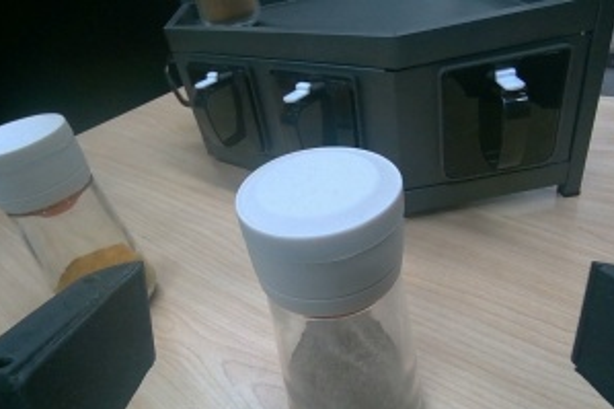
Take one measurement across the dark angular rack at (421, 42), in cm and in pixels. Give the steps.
True size: about 33.6 cm
Opposite edges: (192, 106), (594, 106)
Size in the image = 594 - 192 = 402 px
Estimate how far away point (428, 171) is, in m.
0.344
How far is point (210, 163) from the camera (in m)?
0.536
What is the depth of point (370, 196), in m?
0.149
